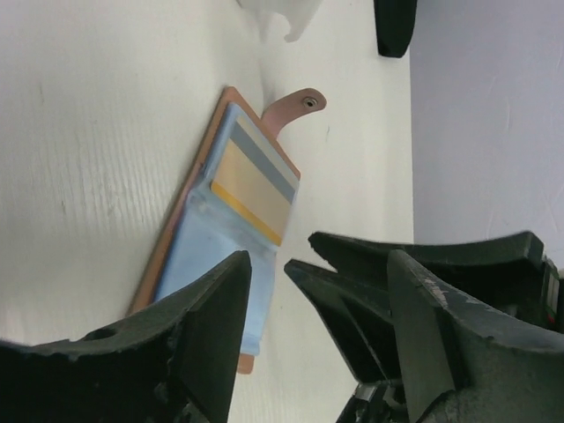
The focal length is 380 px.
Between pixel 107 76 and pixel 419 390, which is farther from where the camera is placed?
pixel 107 76

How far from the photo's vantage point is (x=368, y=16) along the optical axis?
1.523 ft

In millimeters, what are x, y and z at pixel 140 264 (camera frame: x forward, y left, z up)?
(192, 68, -26)

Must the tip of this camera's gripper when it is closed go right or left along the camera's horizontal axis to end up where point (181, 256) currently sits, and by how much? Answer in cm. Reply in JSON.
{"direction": "left", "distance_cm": 6.7}

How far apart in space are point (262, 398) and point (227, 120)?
0.20 metres

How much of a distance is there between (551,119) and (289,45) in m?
0.55

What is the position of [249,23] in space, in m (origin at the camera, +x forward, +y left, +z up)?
(0.263, 0.021, 0.128)

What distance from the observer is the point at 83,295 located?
169mm

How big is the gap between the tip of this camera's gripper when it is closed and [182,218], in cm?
9.3

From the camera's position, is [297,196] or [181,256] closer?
[181,256]

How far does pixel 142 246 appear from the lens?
19.3cm

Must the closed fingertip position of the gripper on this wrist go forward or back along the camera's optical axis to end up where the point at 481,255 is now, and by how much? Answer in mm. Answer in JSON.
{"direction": "forward", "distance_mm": 28}

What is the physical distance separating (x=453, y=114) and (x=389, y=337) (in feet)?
2.04

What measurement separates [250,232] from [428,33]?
63.2 cm

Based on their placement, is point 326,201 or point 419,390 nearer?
point 419,390

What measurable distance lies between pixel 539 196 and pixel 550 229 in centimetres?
6.3

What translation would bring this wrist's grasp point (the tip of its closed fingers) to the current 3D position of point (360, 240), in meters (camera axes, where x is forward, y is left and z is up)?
(0.067, -0.031, 0.003)

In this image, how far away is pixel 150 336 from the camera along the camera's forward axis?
0.07 meters

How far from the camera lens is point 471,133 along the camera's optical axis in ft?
2.23

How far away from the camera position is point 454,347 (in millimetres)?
74

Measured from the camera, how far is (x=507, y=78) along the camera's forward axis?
633 millimetres

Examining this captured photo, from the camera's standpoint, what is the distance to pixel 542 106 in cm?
61.1

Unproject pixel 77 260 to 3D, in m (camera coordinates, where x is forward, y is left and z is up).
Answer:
(0.167, 0.084, -0.020)

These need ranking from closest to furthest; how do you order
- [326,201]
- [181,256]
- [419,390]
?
[419,390] → [181,256] → [326,201]

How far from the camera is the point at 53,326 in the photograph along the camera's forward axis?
15.9 centimetres

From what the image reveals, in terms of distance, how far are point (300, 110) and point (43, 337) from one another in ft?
0.66

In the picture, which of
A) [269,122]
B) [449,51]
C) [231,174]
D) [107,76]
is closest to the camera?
[107,76]
